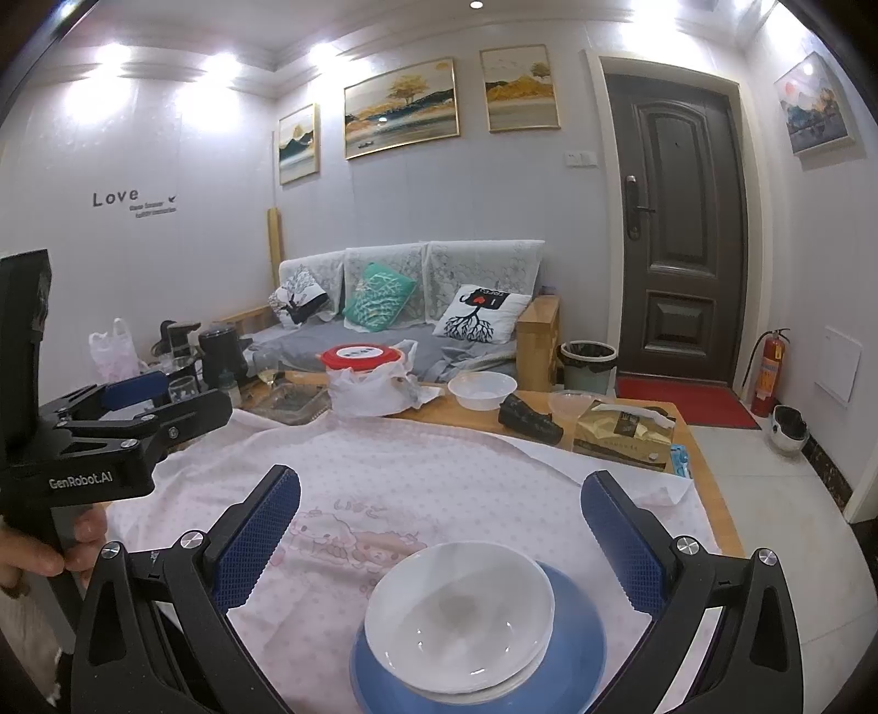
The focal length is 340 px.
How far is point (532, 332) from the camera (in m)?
1.117
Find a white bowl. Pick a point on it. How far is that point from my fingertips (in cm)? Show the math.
Where the fingertips would meet: pixel (440, 467), depth ≈ 12.9 cm
White bowl: pixel (477, 400), depth ≈ 64.9 cm
Ahead = object depth - fingertip depth = 64.9 - 12.9 = 52.0 cm
Right of the fingertips ≈ 7.5 cm
Down from the fingertips ≈ 1.4 cm
Straight-line distance = sqrt(ahead^2 + right^2 + down^2) = sqrt(52.0^2 + 7.5^2 + 1.4^2) = 52.6 cm
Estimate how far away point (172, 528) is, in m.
0.337
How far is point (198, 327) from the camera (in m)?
0.672
